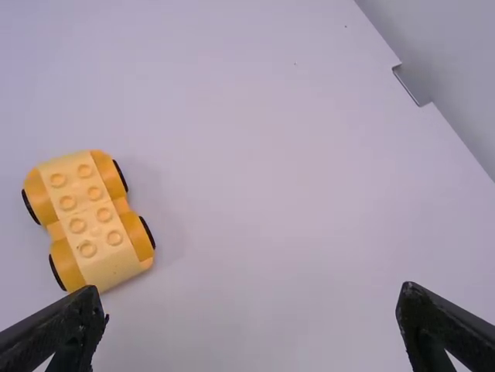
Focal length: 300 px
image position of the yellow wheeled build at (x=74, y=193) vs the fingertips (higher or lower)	higher
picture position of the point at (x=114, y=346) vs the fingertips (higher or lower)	lower
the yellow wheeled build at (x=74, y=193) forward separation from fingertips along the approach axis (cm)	9
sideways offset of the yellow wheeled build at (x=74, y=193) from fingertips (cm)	left by 11
